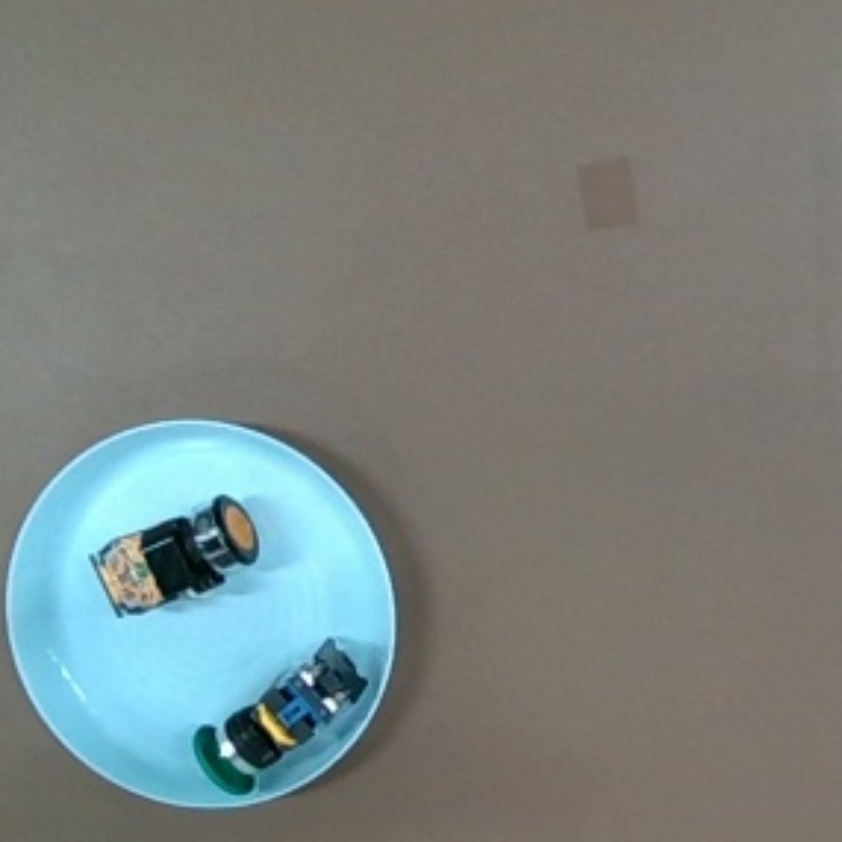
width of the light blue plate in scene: 19 cm
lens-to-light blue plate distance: 55 cm
